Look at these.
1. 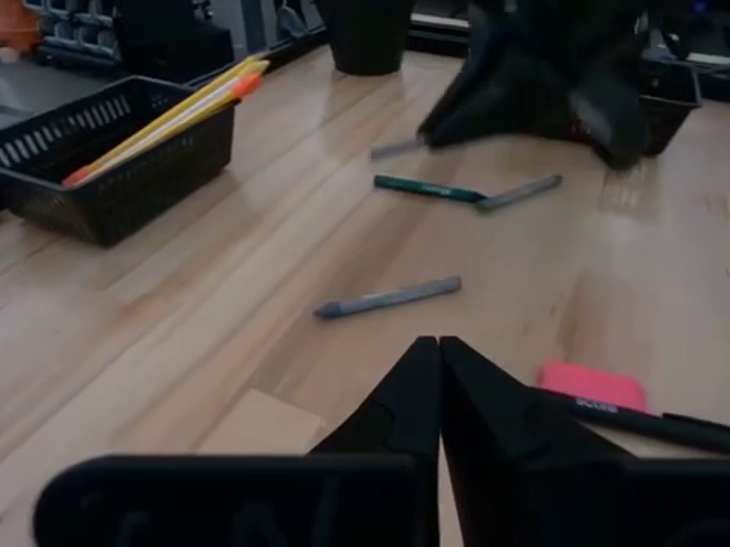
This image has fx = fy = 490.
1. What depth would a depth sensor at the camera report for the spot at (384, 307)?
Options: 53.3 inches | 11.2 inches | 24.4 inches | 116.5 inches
11.2 inches
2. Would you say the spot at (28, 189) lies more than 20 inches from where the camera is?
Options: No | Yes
No
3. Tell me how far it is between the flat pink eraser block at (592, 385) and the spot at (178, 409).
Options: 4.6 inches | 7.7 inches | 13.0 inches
7.7 inches
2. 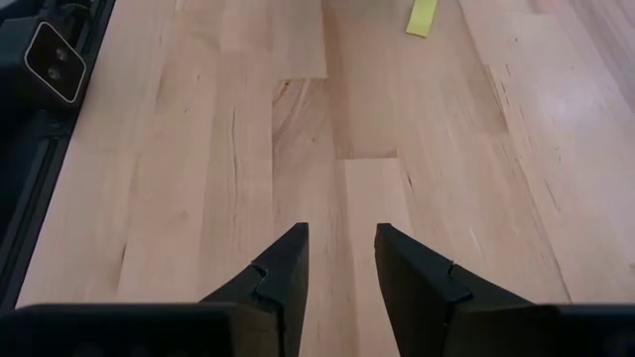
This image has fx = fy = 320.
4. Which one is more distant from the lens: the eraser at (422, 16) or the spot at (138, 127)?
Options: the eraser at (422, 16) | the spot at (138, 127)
the eraser at (422, 16)
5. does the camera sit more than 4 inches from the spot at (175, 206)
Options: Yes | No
Yes
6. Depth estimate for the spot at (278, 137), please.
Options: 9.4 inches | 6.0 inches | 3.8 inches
9.4 inches
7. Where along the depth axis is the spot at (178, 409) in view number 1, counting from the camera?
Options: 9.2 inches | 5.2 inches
9.2 inches
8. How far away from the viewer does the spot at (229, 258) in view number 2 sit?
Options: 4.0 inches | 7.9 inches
7.9 inches
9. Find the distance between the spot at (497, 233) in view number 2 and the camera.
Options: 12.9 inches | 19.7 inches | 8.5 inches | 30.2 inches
8.5 inches
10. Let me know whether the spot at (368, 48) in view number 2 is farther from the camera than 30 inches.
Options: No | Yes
No
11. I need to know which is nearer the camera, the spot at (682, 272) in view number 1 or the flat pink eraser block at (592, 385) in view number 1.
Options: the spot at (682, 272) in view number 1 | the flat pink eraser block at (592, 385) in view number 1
the flat pink eraser block at (592, 385) in view number 1
